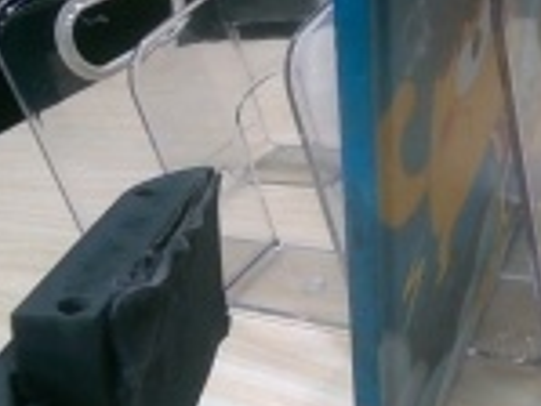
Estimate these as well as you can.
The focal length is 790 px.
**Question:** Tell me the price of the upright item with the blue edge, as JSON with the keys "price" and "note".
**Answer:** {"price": null, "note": "The price can't be told from this photo."}

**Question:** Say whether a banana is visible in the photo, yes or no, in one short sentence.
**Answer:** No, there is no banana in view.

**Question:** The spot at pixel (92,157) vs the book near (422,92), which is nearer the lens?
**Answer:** book near (422,92)

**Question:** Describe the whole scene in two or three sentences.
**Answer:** A dark gripper finger with a rough, worn-looking pad reaches in from the lower left over a light wood-grain surface. Clear plastic holders or dividers stand behind it, and on the right is a thin upright item, possibly a book, with a blue edge and an orange design on its face. Something black with a pale curved loop is visible at the upper left.

